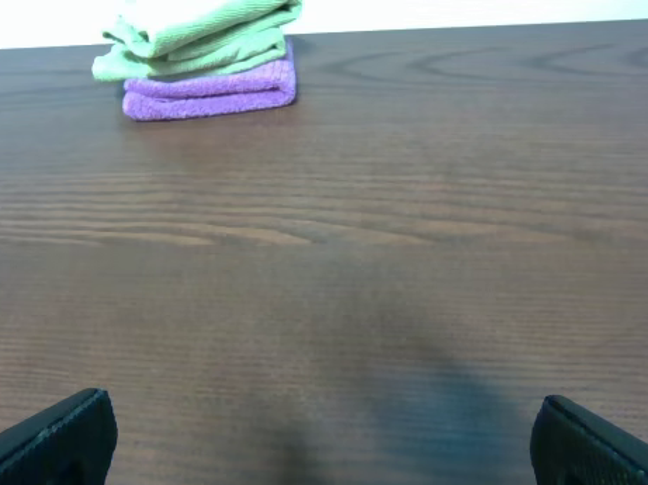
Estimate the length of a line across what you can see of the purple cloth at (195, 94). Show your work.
True size: about 15.4 cm
Edge pixels: (125, 112), (294, 71)
Size in the image = sqrt((294 - 125)^2 + (112 - 71)^2) = 174 px
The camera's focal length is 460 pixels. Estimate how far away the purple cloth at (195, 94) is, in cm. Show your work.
Depth = focal length * true size / size in the image = 460 * 15.4 / 174 = 40.7 cm
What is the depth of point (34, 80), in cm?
49.5
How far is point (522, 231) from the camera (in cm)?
28.2
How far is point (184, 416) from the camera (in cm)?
21.1
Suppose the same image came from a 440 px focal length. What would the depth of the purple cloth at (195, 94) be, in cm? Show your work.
Depth = focal length * true size / size in the image = 440 * 15.4 / 174 = 38.9 cm
